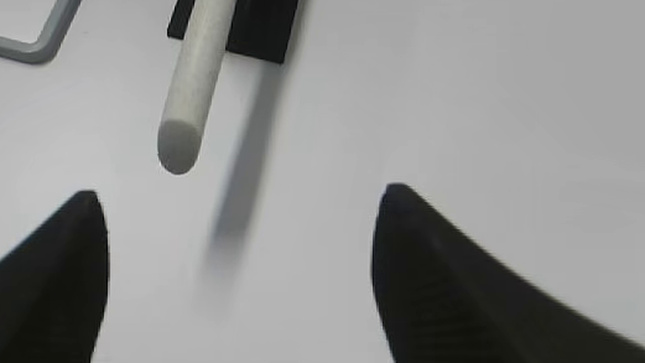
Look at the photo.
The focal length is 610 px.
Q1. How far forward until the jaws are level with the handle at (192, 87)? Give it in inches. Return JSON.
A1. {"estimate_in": 5.2}

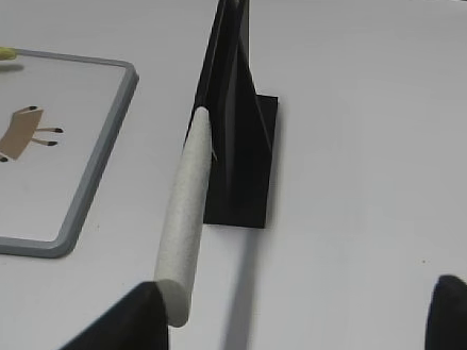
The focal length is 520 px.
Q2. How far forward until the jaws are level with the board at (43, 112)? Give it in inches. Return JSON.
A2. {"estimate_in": 14.3}

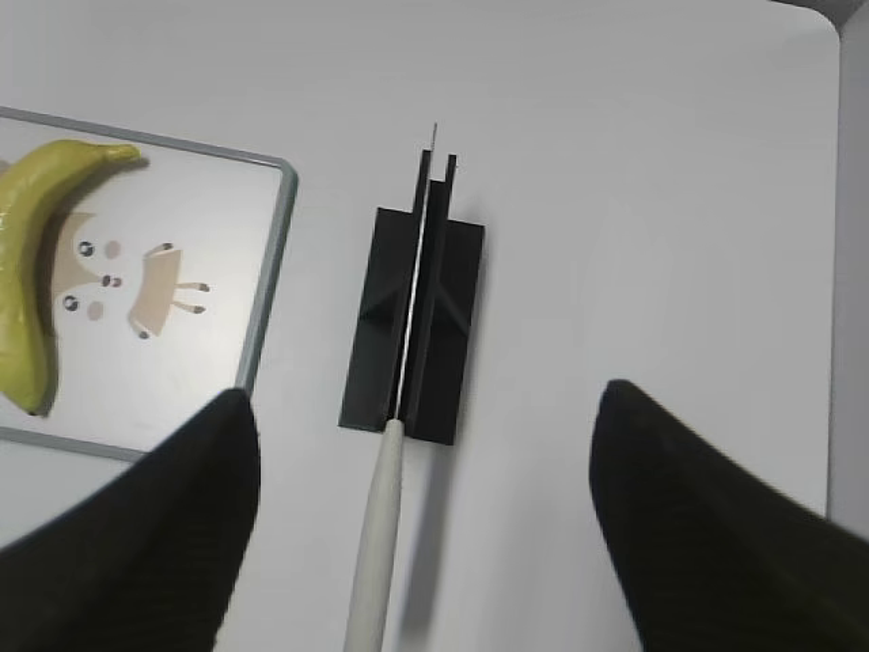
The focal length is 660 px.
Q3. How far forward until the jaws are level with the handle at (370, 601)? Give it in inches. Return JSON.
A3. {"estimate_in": 5.3}

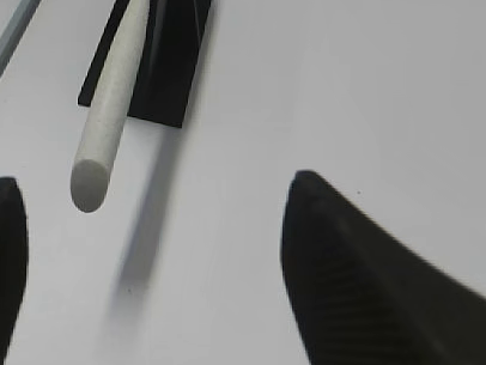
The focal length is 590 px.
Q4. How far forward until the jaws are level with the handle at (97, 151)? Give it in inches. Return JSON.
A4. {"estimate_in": 5.5}

